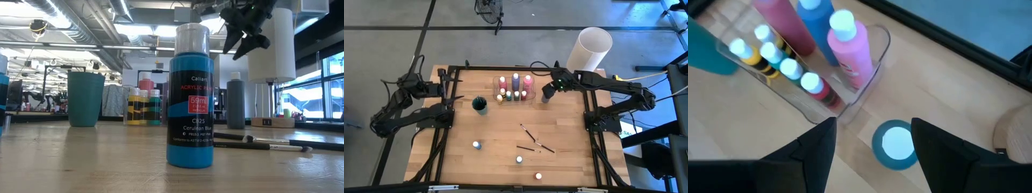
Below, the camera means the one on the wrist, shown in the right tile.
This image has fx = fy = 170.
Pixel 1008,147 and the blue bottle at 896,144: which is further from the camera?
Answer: Pixel 1008,147
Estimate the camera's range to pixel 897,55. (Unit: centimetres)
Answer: 35.0 centimetres
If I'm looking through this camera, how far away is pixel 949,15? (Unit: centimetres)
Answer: 132.0 centimetres
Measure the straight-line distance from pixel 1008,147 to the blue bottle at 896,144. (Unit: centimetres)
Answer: 21.1 centimetres
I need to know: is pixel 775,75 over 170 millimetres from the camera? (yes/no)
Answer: Yes
